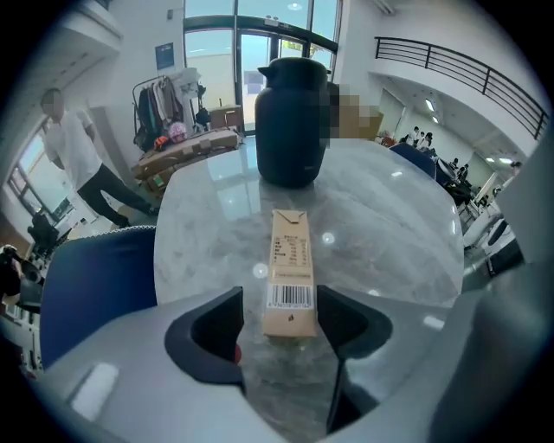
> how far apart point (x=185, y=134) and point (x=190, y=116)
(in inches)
Approx. 31.9 inches.
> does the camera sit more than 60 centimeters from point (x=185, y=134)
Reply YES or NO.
YES.
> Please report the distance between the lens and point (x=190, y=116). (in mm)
Approx. 1578 millimeters.
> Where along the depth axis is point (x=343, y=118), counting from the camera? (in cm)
Approx. 169.2 centimeters.
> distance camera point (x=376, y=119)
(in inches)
Approx. 71.3 inches.
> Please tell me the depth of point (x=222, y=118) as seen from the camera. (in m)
Approx. 1.811 meters.
